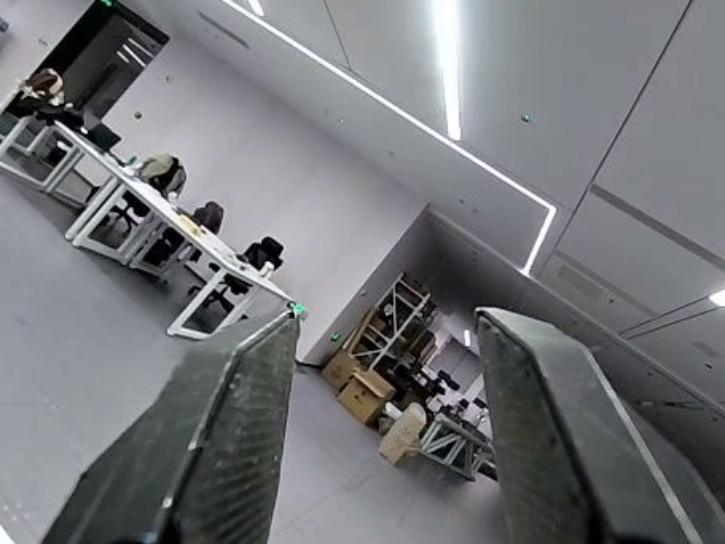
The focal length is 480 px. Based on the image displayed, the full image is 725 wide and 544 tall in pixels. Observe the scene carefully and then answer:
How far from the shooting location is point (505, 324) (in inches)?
3.25

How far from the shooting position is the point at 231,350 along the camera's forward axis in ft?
0.246

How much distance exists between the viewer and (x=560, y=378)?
65 millimetres

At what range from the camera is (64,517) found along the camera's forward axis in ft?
0.193

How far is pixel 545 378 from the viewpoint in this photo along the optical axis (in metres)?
0.065

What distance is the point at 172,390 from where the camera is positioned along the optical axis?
69mm

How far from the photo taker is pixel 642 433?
5.9cm

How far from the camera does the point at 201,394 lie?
6.6cm
